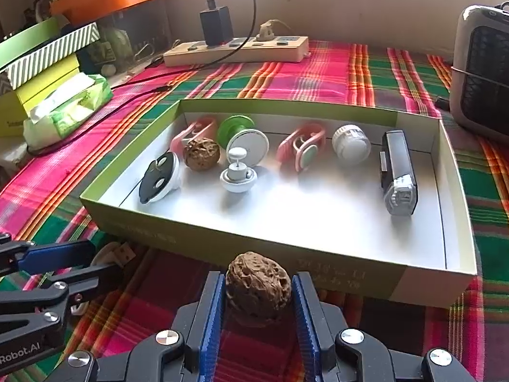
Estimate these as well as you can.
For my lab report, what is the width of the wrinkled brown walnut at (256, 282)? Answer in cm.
To fit around the wrinkled brown walnut at (256, 282), the fingers should spread 2.5 centimetres.

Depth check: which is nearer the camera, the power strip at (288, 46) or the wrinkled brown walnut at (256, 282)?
Out of the power strip at (288, 46) and the wrinkled brown walnut at (256, 282), closest to the camera is the wrinkled brown walnut.

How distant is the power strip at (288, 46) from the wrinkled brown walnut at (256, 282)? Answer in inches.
The distance separating the wrinkled brown walnut at (256, 282) and the power strip at (288, 46) is roughly 15.6 inches.

